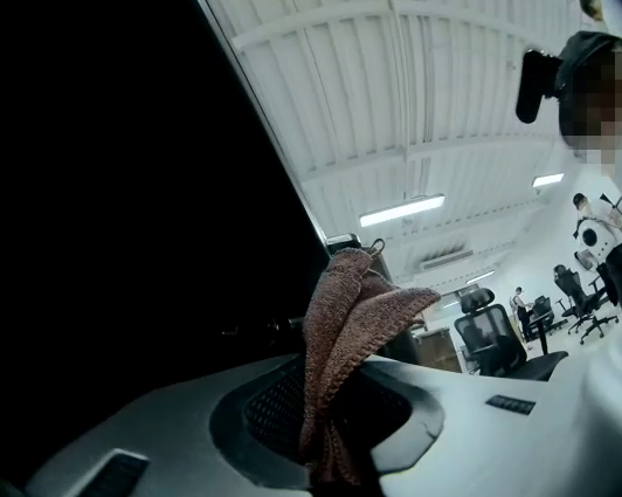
**Question:** Give me the range from the camera to point (319, 128). I need it in meters. A rough figure will do.
**Answer:** I'd estimate 1.6m.

**Question:** Using depth, how far is point (287, 175) from point (319, 128)? I need it in meters. A rough figure will do.
**Answer:** roughly 1.9m

**Question:** Depth estimate for point (311, 104), please. I need it in meters. A rough figure will do.
**Answer:** The depth is 1.4m.

**Question:** Guess how far point (356, 324) is from the lens. I need it in meters. A rough figure will do.
**Answer:** Somewhere near 0.1m.

**Question:** Need depth of point (296, 118) from the camera. I need it in meters. A rough figure will do.
**Answer:** Roughly 1.5m.

**Question:** Can you tell how far point (386, 174) is from the camera? I need it in meters. A rough figure will do.
**Answer:** It's roughly 2.0m from the lens.

**Question:** If I'm looking through this camera, how far away is point (318, 177)? I need it in meters. A rough figure will do.
**Answer:** Approximately 1.9m.

**Question:** Point (356, 324) from point (386, 174), distance? I need it in meters. A rough figure will do.
**Answer:** The distance is about 2.3m.

